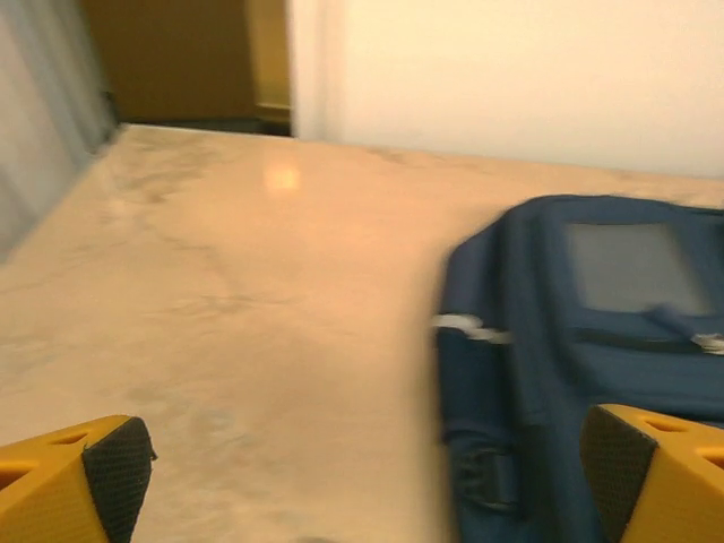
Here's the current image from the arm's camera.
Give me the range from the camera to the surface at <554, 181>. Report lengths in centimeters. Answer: 49.3
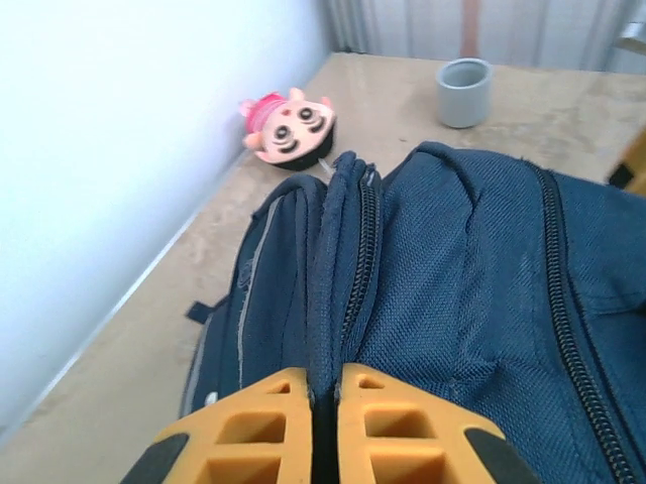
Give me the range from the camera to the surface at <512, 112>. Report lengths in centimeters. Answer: 58.9
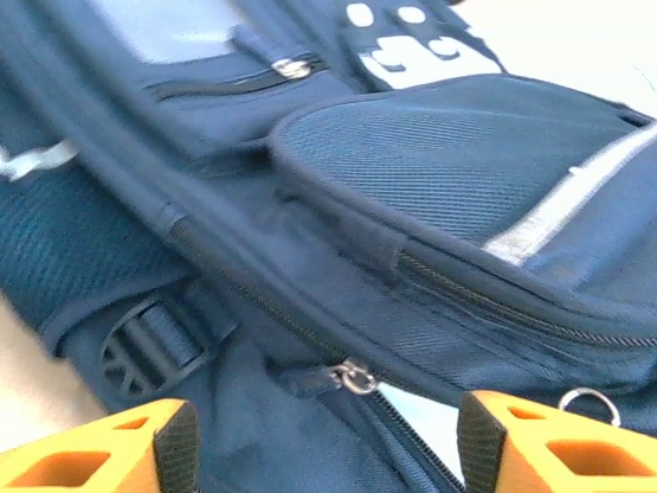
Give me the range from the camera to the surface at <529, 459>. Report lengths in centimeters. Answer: 6.5
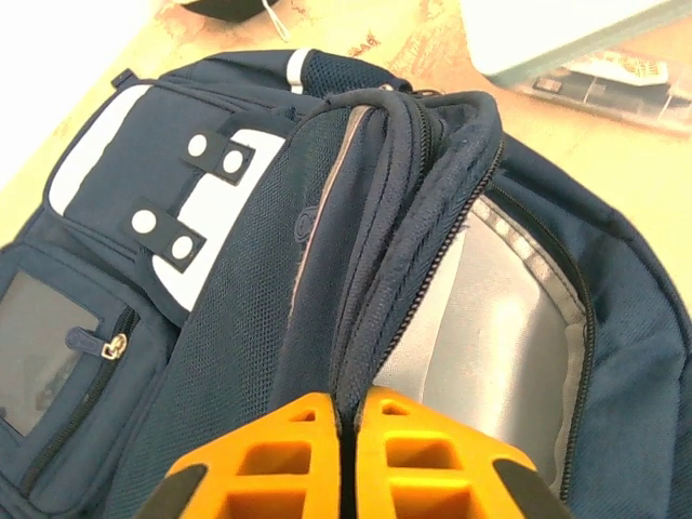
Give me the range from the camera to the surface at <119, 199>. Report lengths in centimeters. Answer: 27.0
